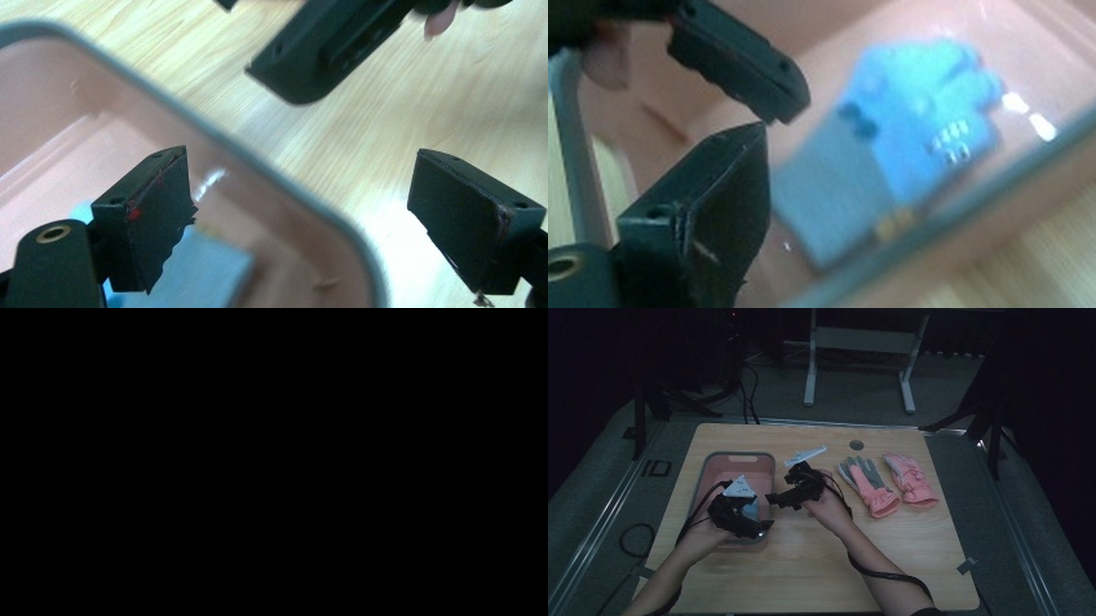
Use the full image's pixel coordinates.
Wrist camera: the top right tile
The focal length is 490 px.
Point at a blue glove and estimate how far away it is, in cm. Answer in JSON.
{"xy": [899, 142], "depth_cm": 24.1}
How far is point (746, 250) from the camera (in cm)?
8.1
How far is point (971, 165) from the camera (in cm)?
24.2
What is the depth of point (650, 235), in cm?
6.1
